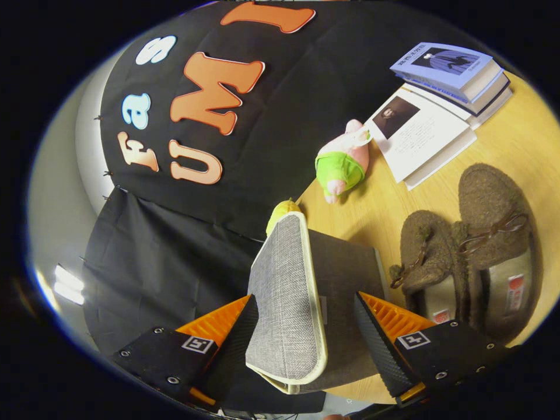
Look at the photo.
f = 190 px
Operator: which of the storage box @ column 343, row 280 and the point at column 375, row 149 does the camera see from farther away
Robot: point at column 375, row 149
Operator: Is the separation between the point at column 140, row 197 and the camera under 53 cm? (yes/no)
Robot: No
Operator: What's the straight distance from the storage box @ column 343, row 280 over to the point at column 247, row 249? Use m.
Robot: 1.044
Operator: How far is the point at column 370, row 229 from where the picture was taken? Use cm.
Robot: 32.8
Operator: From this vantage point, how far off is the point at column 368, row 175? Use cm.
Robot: 39.0
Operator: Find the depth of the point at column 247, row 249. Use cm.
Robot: 118.9
